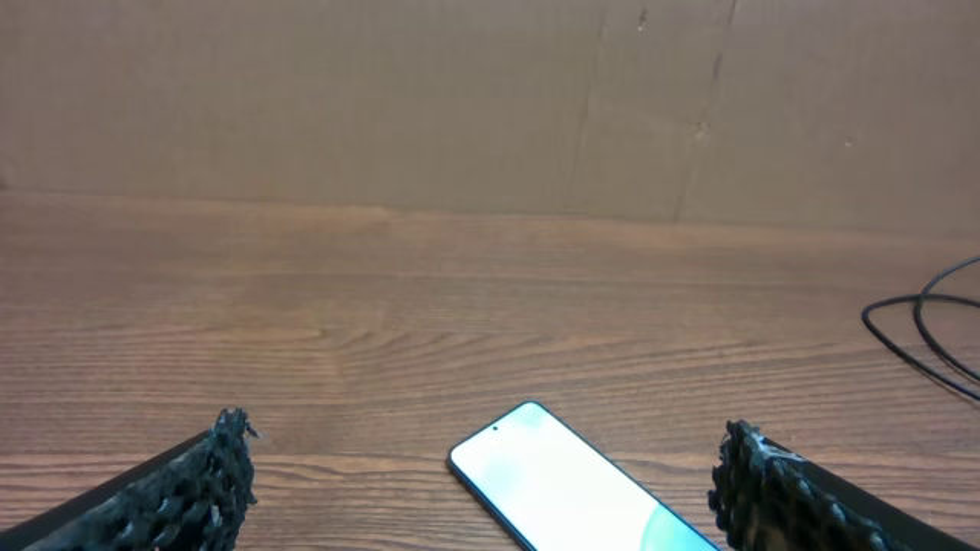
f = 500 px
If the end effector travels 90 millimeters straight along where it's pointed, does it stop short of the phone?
yes
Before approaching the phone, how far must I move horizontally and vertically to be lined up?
37 millimeters to the right; 158 millimeters down
